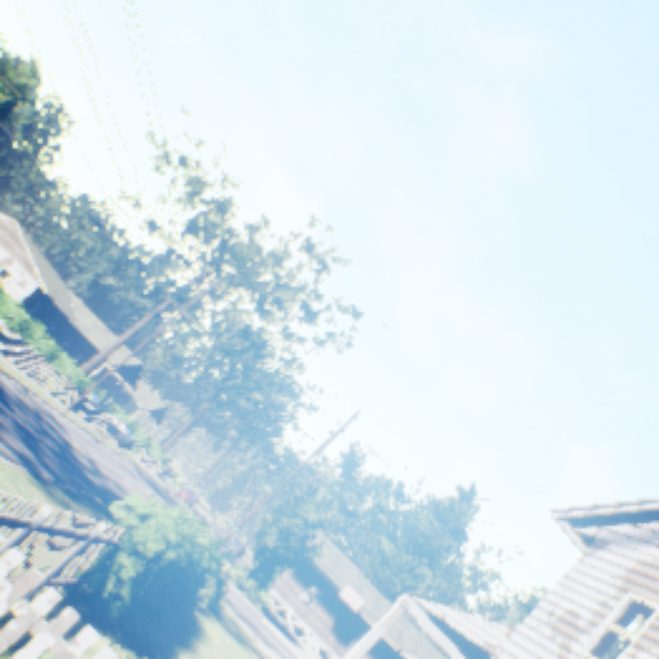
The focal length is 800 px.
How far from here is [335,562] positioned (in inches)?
2386

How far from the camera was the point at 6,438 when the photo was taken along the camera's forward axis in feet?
67.3

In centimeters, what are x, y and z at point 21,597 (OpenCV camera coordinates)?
(-216, 194, 580)

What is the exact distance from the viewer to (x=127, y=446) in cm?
7152

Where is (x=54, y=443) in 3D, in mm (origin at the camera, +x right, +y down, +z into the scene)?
(-9297, 4160, 28518)

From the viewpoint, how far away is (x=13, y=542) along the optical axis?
8290 mm

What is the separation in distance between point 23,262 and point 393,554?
130 feet

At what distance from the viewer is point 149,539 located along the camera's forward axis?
12.2 metres

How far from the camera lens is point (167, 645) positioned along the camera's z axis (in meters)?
15.4

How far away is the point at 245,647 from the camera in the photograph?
83.5 ft

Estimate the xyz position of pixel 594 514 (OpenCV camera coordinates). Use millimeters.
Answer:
(5951, 4193, 17071)

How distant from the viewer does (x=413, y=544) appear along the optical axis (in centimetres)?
7114

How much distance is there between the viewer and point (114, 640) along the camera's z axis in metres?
12.1
